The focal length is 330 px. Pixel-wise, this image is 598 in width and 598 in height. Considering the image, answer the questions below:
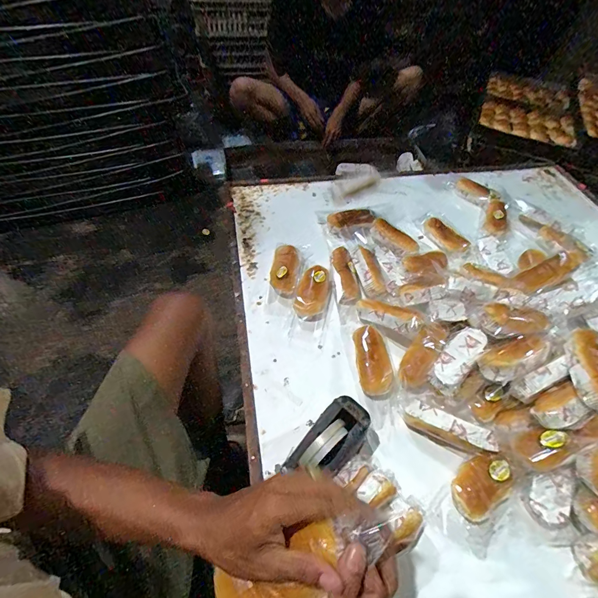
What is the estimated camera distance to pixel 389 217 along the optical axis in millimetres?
973

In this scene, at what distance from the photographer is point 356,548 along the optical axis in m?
0.27

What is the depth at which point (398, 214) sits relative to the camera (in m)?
0.99

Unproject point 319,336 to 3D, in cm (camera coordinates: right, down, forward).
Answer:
(4.6, 8.2, 72.5)

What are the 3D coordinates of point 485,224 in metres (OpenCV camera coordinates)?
(0.535, -0.215, 0.940)

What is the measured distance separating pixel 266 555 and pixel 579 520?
50.4 cm

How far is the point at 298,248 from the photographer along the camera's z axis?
848 mm

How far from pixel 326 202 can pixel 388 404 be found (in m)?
0.62

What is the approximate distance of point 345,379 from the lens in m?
0.67

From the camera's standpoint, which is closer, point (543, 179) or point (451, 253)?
point (451, 253)

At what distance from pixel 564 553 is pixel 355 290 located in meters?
0.56

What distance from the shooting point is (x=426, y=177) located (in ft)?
3.56

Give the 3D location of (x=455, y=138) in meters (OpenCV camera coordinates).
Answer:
(0.827, -0.845, 1.724)

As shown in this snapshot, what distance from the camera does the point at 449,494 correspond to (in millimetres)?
532

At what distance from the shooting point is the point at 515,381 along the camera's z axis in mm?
567

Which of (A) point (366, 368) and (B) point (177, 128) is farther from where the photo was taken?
(B) point (177, 128)

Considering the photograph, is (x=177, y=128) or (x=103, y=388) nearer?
(x=103, y=388)

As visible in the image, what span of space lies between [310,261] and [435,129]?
1.32 m

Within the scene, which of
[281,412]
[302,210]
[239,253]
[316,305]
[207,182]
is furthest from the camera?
[207,182]

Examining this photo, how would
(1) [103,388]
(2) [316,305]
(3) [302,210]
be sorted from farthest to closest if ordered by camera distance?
(3) [302,210] → (2) [316,305] → (1) [103,388]

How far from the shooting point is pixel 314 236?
0.91 metres

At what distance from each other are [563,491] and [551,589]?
0.449 feet

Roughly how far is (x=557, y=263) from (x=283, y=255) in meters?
0.62
